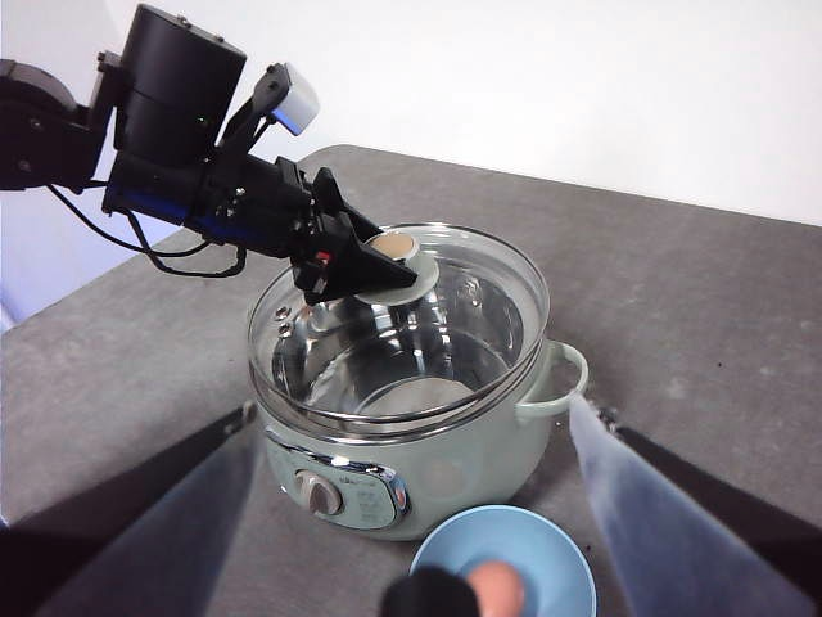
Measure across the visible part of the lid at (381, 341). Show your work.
Real size ≈ 23.8 cm
Opposite edges: (258, 394), (539, 274)
Apparent size = sqrt((539 - 258)^2 + (394 - 274)^2) = 306 px
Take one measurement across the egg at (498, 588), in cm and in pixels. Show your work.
Real size ≈ 3.4 cm
Opposite edges: (473, 588), (523, 588)
Apparent size = 523 - 473 = 50 px
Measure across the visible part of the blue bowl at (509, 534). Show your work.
Real size ≈ 10.9 cm
Opposite edges: (436, 528), (593, 590)
Apparent size = sqrt((593 - 436)^2 + (590 - 528)^2) = 169 px
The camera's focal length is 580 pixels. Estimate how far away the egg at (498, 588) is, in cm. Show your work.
Distance from the camera = focal length * real size / apparent size = 580 * 3.4 / 50 = 39.4 cm
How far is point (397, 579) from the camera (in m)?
0.441
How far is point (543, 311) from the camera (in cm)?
44.0
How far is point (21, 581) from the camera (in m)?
0.060
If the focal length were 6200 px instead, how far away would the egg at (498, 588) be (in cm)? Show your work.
Distance from the camera = focal length * real size / apparent size = 6200 * 3.4 / 50 = 421.6 cm
